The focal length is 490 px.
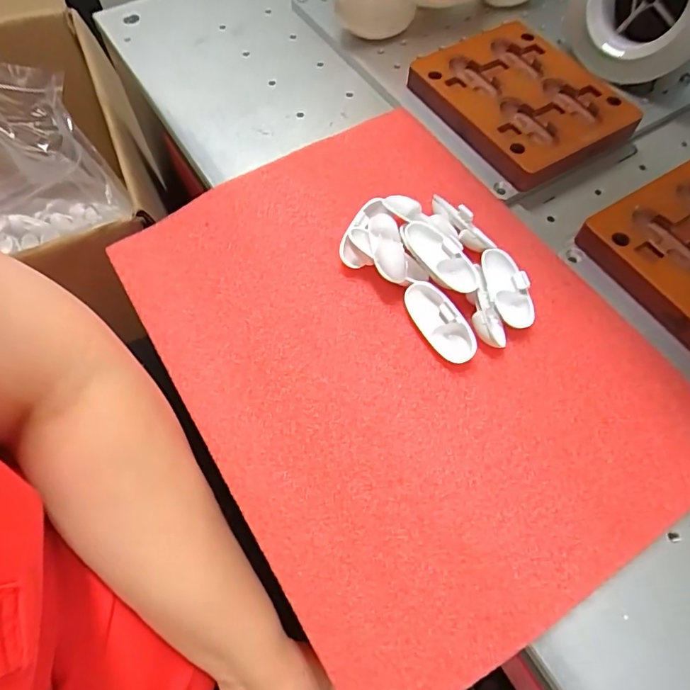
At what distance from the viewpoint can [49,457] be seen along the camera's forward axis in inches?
9.26

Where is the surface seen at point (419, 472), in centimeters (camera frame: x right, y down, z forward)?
(4.1, 7.0, 27.4)

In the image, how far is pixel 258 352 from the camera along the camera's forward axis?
31.3 centimetres

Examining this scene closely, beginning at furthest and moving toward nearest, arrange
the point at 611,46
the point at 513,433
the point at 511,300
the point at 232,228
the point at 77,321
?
the point at 611,46 → the point at 232,228 → the point at 511,300 → the point at 513,433 → the point at 77,321

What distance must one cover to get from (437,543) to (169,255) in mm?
258

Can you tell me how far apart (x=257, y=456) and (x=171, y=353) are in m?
0.091

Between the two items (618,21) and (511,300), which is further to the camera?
(618,21)

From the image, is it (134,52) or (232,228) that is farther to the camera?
(134,52)

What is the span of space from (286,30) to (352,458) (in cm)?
42.3

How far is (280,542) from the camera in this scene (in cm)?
27.1

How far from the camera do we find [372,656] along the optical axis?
0.802 ft

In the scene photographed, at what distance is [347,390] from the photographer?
29.6 centimetres

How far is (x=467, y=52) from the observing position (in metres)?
0.423

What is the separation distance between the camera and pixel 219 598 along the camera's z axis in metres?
0.271

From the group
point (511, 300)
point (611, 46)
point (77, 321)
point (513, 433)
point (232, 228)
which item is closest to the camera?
point (77, 321)

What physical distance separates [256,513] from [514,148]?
309 mm

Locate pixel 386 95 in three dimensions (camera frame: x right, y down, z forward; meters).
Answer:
(0.036, -0.217, 0.432)

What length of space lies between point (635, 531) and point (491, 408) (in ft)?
0.309

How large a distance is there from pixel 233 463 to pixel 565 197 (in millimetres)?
313

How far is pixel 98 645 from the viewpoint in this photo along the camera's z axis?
10.08 inches

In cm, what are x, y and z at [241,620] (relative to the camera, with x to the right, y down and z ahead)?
(-5.8, 15.5, 27.8)

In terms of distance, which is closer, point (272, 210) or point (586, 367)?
point (586, 367)

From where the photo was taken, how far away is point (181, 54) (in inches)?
18.22
